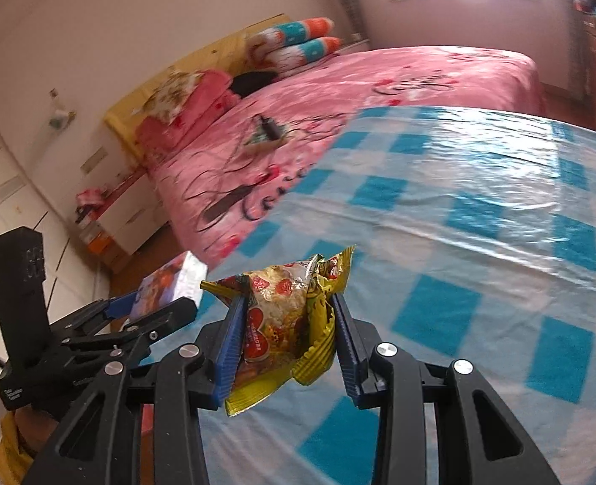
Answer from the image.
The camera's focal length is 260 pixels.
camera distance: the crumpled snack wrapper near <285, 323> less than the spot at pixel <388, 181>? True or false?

true

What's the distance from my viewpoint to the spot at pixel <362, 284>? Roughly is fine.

From where the picture was taken, the spot at pixel <362, 284> is about 8 inches away.

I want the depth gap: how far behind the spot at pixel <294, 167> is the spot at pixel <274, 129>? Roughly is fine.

From the viewpoint, the spot at pixel <274, 129> is farther than the spot at pixel <294, 167> by approximately 4 inches.

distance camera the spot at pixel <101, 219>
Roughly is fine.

The distance from the camera to the spot at pixel <101, 219> is 57 inches.

